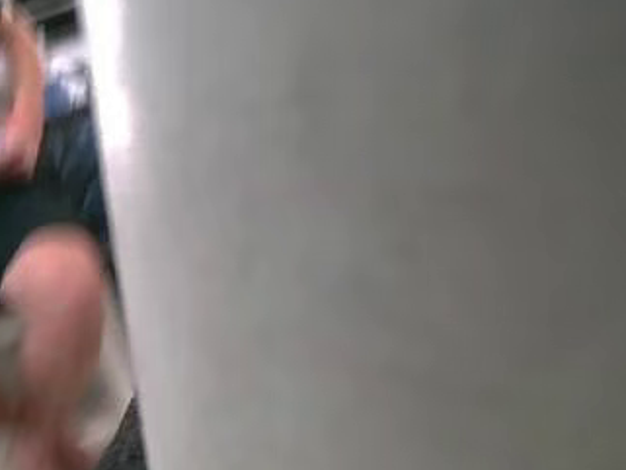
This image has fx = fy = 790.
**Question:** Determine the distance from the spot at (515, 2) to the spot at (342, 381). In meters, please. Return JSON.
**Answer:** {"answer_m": 0.025}

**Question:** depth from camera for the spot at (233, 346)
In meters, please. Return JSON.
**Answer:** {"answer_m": 0.053}

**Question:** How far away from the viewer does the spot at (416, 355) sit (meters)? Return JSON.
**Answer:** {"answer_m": 0.048}

